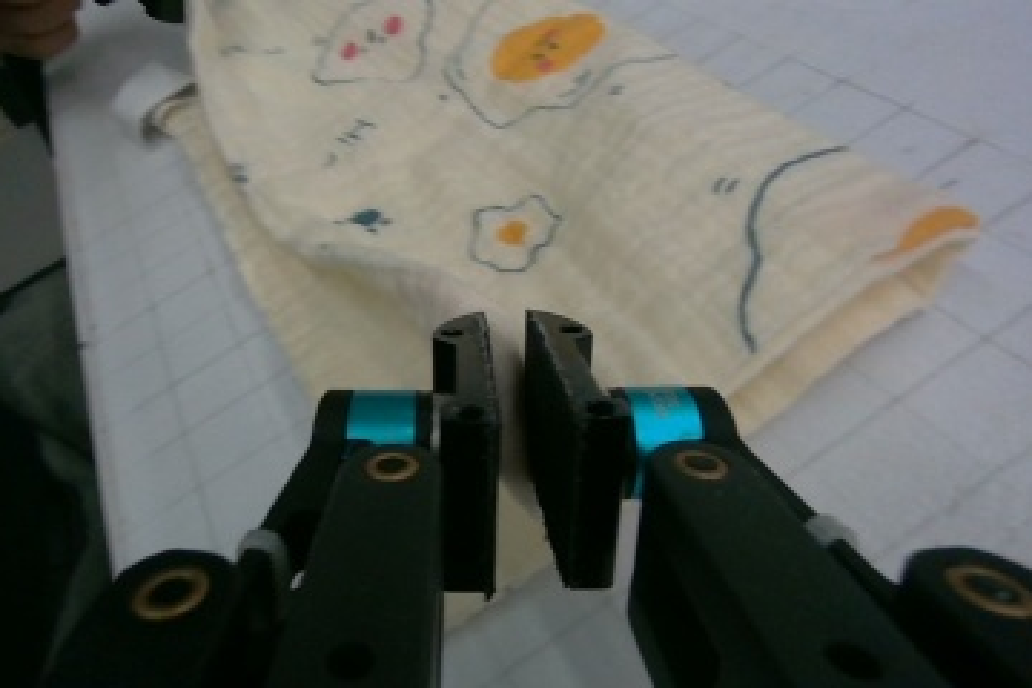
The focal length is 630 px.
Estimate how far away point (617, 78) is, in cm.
19.0
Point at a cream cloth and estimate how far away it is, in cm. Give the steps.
Position in the image: (468, 156)
Opposite edges: (202, 177), (965, 243)
Size in pixels = √((965 - 202)² + (243 - 177)²) = 766 px
Physical size ≈ 24.0 cm
Depth = focal length · physical size / size in pixels = 630 · 24.0 / 766 = 19.7 cm
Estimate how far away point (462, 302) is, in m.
0.141
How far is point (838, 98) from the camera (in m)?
0.176
